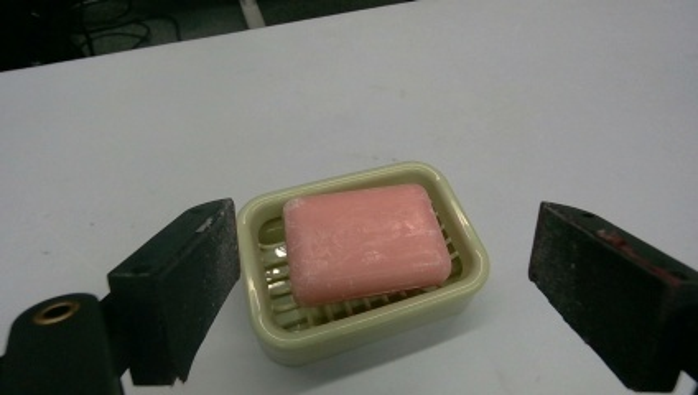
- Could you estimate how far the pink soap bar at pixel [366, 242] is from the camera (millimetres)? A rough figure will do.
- It's about 168 mm away.
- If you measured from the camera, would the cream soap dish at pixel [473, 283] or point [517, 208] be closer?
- the cream soap dish at pixel [473, 283]
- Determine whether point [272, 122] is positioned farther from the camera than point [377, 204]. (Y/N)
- Y.
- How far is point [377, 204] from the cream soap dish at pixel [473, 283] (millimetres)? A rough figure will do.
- About 61 mm, straight-line.
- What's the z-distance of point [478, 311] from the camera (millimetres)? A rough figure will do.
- Roughly 199 mm.
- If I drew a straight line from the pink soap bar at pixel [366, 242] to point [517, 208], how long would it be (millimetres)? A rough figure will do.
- I get 126 mm.
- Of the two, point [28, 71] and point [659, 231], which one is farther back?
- Point [28, 71] is farther.
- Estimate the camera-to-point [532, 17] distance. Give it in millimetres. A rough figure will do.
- That's 362 mm.
